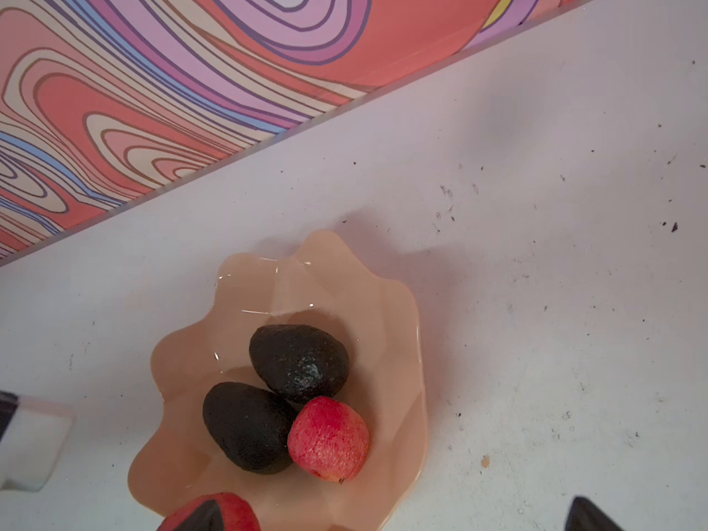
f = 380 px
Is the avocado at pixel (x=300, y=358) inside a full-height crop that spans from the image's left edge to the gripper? Yes
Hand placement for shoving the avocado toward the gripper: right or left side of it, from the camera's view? Left
